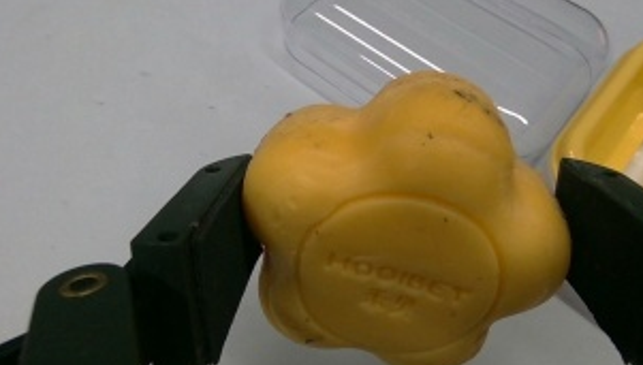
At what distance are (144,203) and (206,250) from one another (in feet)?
0.391

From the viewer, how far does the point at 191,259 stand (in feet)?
0.226

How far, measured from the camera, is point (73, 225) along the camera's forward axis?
0.578 feet

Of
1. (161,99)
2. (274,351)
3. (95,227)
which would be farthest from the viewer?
(161,99)

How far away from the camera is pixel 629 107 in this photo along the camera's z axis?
0.572ft

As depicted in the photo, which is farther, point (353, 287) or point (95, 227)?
point (95, 227)

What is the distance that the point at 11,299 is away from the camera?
6.47 inches

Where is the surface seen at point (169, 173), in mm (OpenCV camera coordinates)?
(-58, -3, 185)

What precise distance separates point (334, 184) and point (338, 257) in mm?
12

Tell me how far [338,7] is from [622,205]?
0.184 meters

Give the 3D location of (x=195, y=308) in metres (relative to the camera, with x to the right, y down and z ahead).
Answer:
(-0.018, 0.018, 0.070)

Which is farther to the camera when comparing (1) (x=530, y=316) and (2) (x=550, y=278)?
(1) (x=530, y=316)

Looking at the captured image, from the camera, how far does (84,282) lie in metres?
0.069

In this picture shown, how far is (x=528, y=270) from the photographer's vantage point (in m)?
0.075

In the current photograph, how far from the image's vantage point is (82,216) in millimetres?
178

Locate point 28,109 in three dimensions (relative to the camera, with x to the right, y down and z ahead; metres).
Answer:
(-0.120, -0.030, 0.202)

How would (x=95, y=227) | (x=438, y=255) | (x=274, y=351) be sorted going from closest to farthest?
(x=438, y=255)
(x=274, y=351)
(x=95, y=227)

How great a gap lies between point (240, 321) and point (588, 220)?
11.4cm

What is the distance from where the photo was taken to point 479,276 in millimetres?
74

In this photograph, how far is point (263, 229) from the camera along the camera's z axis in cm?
8.2

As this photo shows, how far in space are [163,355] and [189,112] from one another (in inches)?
5.59

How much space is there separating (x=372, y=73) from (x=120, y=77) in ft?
0.361

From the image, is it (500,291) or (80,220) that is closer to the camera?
(500,291)
